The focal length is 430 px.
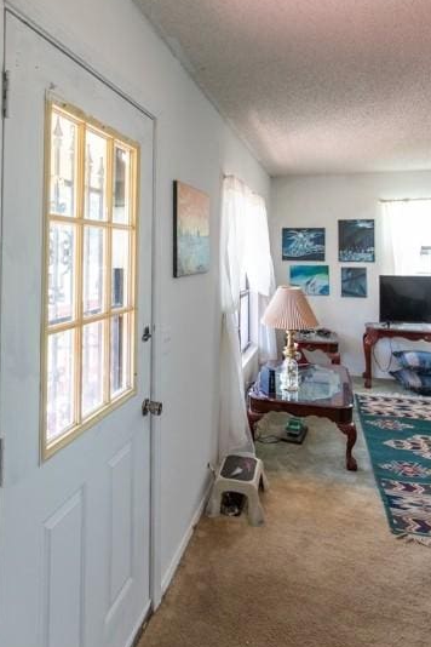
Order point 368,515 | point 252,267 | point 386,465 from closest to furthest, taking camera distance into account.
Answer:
point 368,515
point 386,465
point 252,267

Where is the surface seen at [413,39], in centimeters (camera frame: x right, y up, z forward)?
(88, 127, 184)

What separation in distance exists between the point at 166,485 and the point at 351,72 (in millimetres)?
2253

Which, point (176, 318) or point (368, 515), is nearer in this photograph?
point (176, 318)

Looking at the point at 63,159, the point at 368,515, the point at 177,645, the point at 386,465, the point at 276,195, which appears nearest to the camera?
the point at 63,159

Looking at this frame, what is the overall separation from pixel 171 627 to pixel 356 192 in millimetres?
4692

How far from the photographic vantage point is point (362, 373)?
5345mm

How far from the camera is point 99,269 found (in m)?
1.31

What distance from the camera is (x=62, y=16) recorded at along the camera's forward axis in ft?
3.28

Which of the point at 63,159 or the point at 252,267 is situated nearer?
the point at 63,159

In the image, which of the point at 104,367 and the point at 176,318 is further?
the point at 176,318

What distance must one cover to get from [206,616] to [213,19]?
2.42 metres

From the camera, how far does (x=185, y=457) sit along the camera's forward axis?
2.27 meters

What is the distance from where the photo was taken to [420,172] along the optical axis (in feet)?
16.2

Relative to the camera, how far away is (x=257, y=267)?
404 centimetres

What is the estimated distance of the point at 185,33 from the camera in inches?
65.9

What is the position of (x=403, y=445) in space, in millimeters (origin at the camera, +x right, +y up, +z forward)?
(1440, -913, 3566)

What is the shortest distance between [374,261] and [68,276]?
15.3ft

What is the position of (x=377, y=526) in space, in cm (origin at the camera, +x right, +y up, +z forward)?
(87, -108, 255)

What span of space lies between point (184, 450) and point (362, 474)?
1478 millimetres

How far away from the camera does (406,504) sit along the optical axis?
2782 mm

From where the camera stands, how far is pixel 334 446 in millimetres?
3535

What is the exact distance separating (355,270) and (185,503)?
3.78 meters
